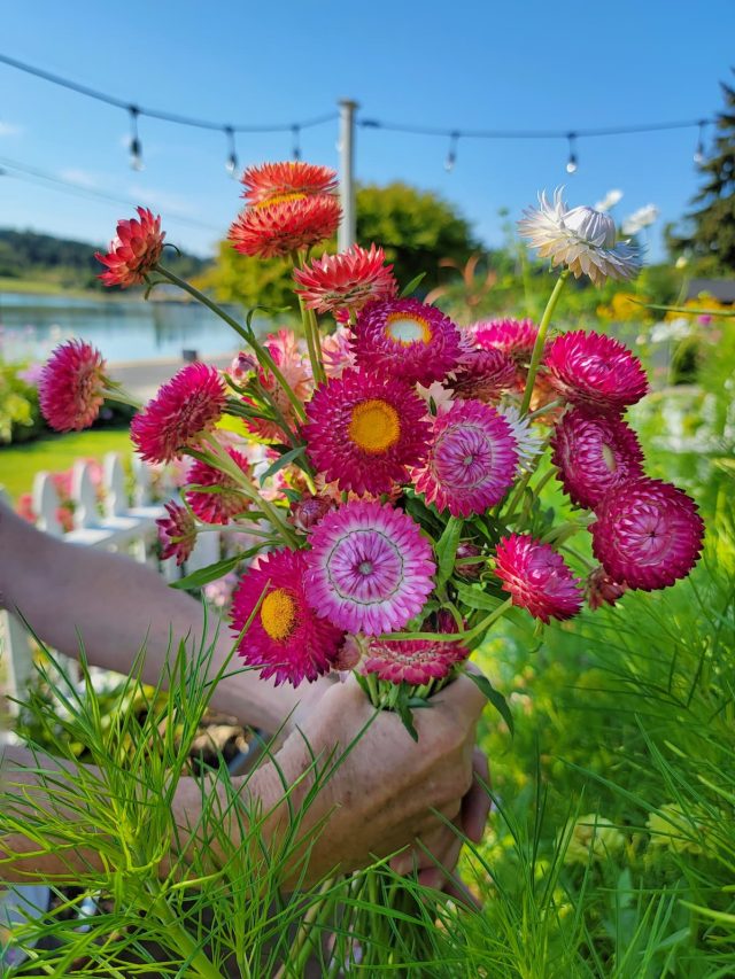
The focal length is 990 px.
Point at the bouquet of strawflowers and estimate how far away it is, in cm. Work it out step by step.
Location: (394, 452)
Opposite edges: (72, 342), (693, 562)
Size in pixels = sqrt((693 - 72)^2 + (562 - 342)^2) = 659 px
Physical size ≈ 29.8 cm
Depth = focal length * physical size / size in pixels = 990 * 29.8 / 659 = 44.8 cm
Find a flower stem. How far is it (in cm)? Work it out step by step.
Location: (542, 340)
Opposite edges: (520, 413), (565, 269)
Size in pixels = sqrt((565 - 520)^2 + (413 - 269)^2) = 151 px
Physical size ≈ 7.0 cm
Depth = focal length * physical size / size in pixels = 990 * 7.0 / 151 = 45.9 cm
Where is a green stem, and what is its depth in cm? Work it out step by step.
Location: (240, 333)
Opposite edges: (161, 265), (306, 416)
Size in pixels = sqrt((306 - 161)^2 + (416 - 265)^2) = 209 px
Physical size ≈ 9.7 cm
Depth = focal length * physical size / size in pixels = 990 * 9.7 / 209 = 45.9 cm
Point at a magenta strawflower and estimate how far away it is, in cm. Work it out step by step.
Location: (369, 568)
Opposite edges: (356, 502), (379, 632)
Size in pixels = sqrt((379 - 356)^2 + (632 - 502)^2) = 132 px
Physical size ≈ 5.6 cm
Depth = focal length * physical size / size in pixels = 990 * 5.6 / 132 = 42.0 cm
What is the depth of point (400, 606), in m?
0.416
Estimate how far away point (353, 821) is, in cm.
47.6
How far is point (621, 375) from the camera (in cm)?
44.4
